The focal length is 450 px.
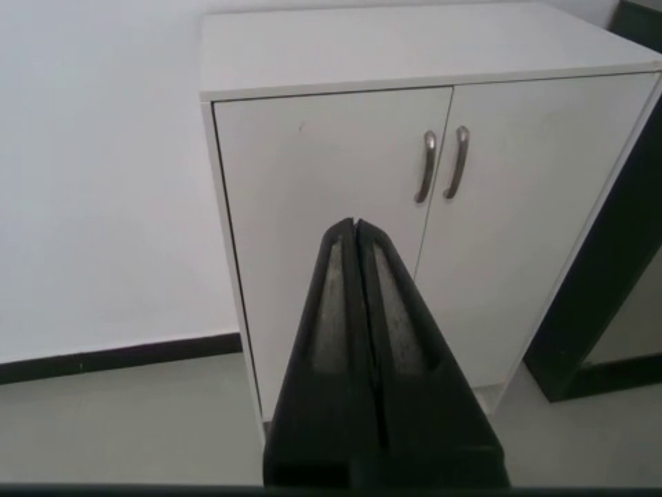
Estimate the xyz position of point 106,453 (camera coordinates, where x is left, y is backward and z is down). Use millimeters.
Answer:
(494, -964, 452)

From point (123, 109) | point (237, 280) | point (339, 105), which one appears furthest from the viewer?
point (123, 109)

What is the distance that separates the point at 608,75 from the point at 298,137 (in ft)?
1.188

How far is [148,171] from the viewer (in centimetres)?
78.8

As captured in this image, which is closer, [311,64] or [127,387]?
[311,64]

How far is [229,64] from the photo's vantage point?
1.527 feet

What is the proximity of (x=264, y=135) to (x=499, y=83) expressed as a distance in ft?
0.845

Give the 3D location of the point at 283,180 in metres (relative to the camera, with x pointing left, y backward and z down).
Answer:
(0.052, -0.490, -0.074)

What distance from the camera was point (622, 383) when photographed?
43.38 inches

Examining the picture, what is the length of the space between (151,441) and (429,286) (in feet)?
2.407

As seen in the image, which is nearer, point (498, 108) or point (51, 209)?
point (498, 108)

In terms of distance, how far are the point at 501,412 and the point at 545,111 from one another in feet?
2.587

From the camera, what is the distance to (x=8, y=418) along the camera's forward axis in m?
1.004

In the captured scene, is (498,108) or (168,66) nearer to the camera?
(498,108)

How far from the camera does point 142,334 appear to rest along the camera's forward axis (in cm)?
104.9

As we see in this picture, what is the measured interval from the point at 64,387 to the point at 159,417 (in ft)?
0.848

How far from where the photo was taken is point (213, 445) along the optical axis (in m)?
0.987

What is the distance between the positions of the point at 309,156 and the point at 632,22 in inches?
25.56

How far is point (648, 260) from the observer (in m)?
0.780

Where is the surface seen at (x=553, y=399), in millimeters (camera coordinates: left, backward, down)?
(-529, -1071, 360)

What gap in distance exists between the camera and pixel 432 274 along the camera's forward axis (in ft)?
2.178

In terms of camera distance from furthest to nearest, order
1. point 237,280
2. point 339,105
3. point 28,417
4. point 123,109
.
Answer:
point 28,417, point 123,109, point 237,280, point 339,105

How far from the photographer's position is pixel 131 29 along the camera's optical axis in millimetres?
643
